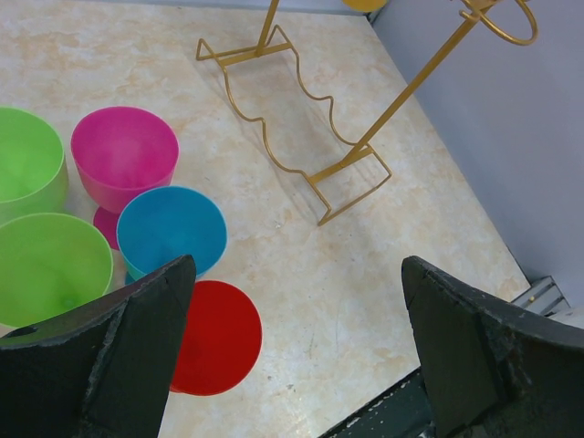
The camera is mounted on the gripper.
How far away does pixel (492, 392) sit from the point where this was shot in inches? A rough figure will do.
3 inches
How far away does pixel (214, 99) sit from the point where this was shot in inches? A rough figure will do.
22 inches
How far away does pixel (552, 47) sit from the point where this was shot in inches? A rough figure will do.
24 inches
